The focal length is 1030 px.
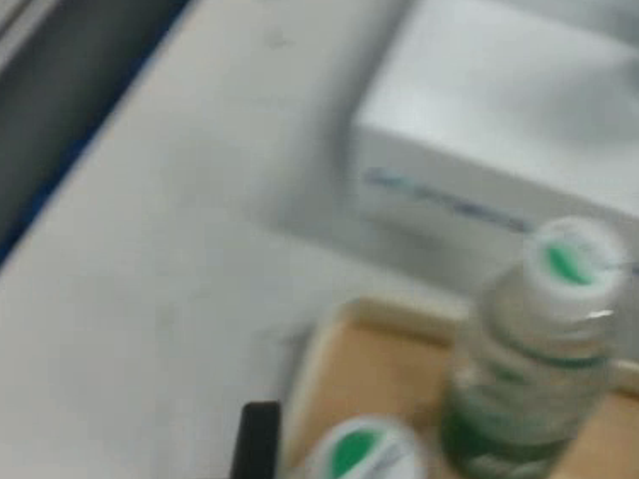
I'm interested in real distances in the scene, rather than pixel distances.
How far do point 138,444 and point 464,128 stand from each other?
0.25 m

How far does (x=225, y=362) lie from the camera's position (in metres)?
0.51

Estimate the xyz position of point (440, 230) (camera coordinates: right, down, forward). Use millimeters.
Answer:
(64, -5, 547)

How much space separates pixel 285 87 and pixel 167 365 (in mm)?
184

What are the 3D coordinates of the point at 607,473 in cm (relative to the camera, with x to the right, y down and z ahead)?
(13.6, 11.0, 48.5)

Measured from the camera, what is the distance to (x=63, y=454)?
1.604 feet

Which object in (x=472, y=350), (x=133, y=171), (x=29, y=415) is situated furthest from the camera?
(x=133, y=171)

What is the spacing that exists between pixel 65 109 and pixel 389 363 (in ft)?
0.93

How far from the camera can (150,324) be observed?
52.3 cm

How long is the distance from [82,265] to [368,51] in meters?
0.21

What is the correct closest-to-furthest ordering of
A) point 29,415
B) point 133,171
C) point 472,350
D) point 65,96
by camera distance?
point 472,350 → point 29,415 → point 133,171 → point 65,96

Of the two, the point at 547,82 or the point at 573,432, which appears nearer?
the point at 573,432

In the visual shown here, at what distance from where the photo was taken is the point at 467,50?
615mm

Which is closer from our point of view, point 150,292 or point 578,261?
point 578,261

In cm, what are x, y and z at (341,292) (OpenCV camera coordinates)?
(1.2, 2.8, 53.3)

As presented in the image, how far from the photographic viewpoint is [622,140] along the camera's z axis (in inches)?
22.96

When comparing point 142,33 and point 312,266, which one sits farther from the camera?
point 142,33

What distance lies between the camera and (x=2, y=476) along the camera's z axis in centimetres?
48.2

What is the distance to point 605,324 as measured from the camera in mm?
353

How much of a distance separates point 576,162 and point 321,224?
149 millimetres

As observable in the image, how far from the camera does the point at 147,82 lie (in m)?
0.60

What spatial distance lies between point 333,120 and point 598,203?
171 millimetres

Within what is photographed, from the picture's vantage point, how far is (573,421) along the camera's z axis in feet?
1.30
